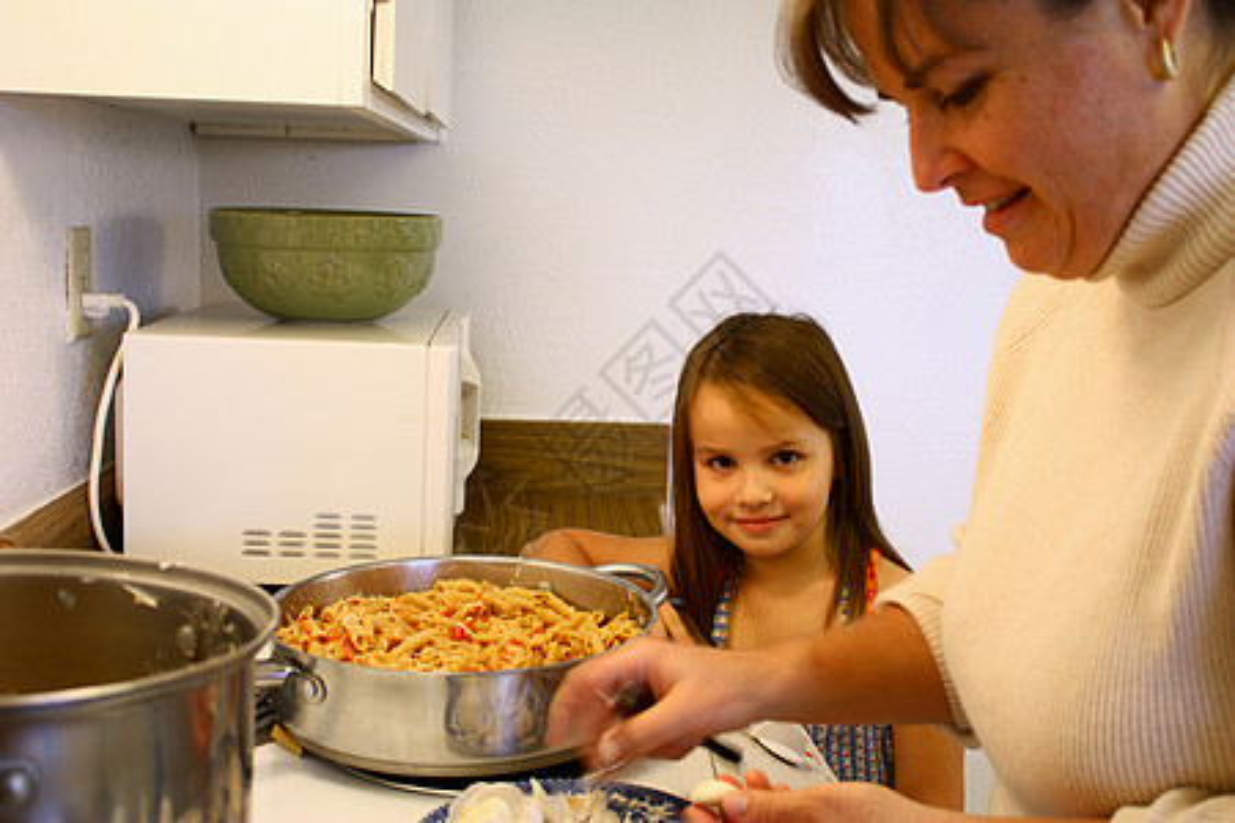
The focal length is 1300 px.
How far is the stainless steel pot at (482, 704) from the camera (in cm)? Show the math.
Endpoints: (280, 616), (658, 616)
Actual size ≈ 29.8 cm
Size in the image = 658 − 280 = 378 px
Depth = focal length × actual size / size in the image = 1300 × 29.8 / 378 = 102.5 cm
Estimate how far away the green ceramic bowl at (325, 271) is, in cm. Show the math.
Endpoints: (209, 235), (441, 243)
Actual size ≈ 29.4 cm
Size in the image = √((441 − 209)² + (243 − 235)²) = 232 px
Depth = focal length × actual size / size in the image = 1300 × 29.4 / 232 = 164.7 cm
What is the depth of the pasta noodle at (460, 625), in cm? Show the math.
Endpoints: (279, 627), (644, 625)
Actual size ≈ 34.6 cm
Size in the image = √((644 − 279)² + (627 − 625)²) = 365 px
Depth = focal length × actual size / size in the image = 1300 × 34.6 / 365 = 123.2 cm
